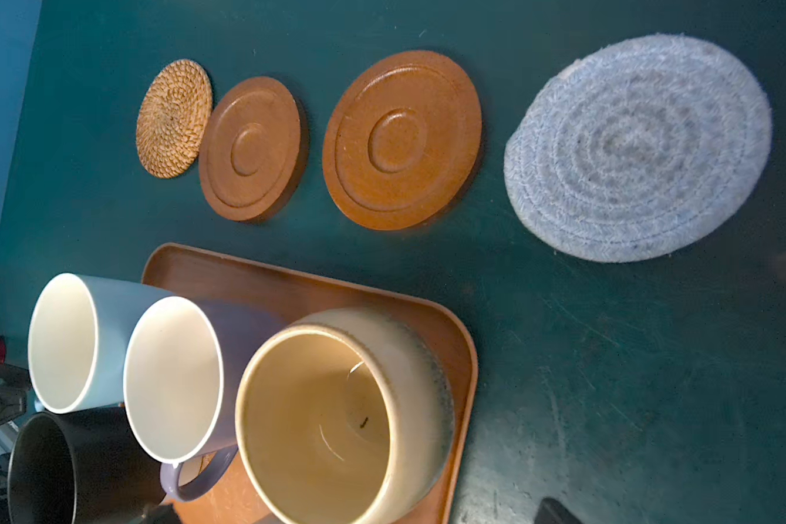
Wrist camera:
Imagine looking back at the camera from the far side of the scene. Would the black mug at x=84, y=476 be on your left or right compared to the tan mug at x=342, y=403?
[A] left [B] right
[B]

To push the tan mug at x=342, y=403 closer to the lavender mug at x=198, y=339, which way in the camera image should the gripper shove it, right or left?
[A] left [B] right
[A]

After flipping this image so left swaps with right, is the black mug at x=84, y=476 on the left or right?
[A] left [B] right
[B]

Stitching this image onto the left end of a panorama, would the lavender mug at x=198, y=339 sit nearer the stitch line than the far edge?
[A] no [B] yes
[A]

